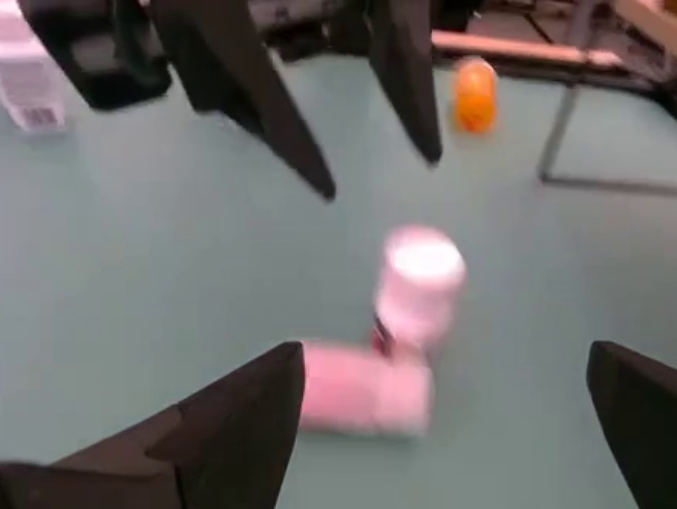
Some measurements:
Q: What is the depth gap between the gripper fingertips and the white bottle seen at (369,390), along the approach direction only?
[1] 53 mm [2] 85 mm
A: 2
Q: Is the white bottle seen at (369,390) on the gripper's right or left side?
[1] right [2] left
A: 2
